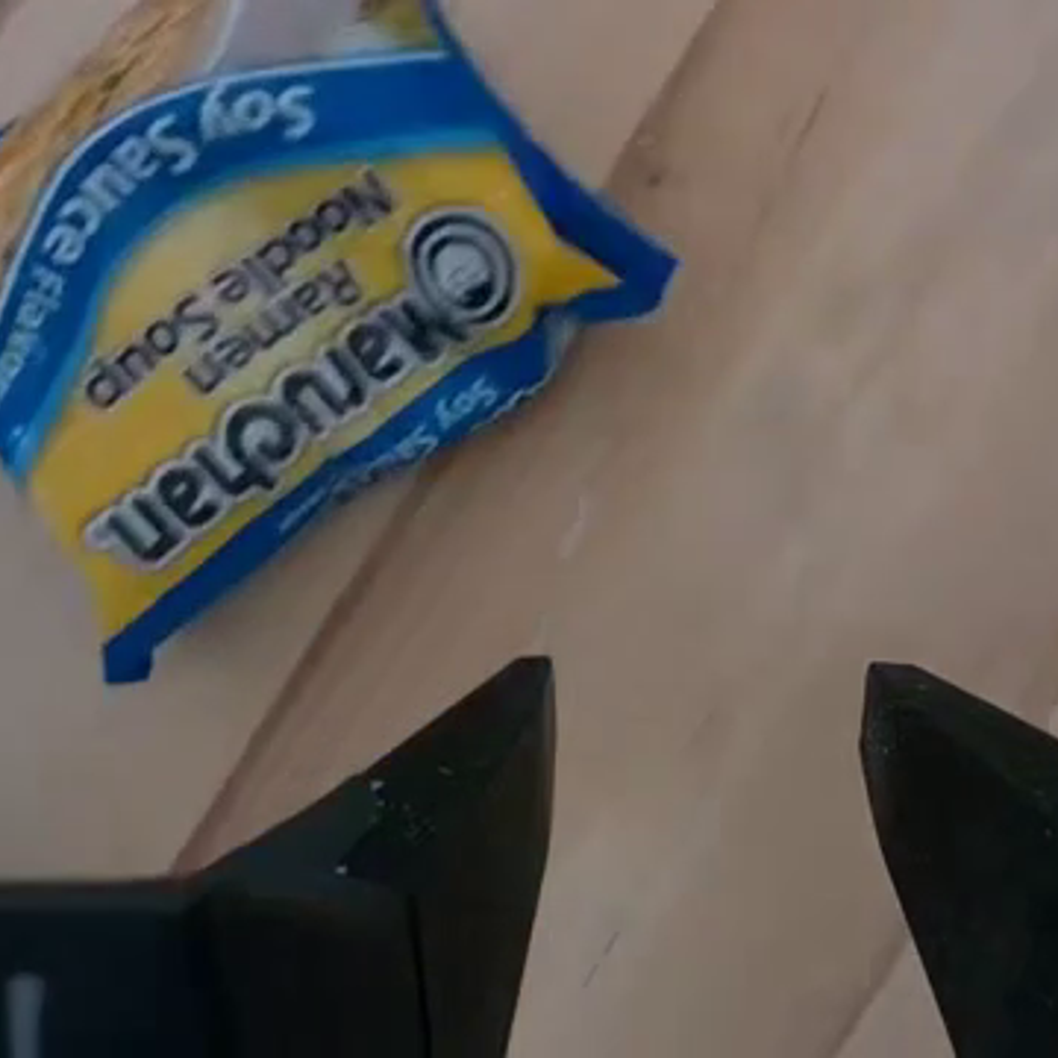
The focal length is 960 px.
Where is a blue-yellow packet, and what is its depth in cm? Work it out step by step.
Pixel: (230, 280)
Edge pixels: (86, 59), (385, 471)
Apparent size = √((385 − 86)² + (471 − 59)²) = 509 px
Real size ≈ 9.8 cm
Depth = focal length × real size / apparent size = 960 × 9.8 / 509 = 18.5 cm
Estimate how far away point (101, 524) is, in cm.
18.5
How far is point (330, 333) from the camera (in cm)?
17.9
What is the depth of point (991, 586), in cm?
19.8
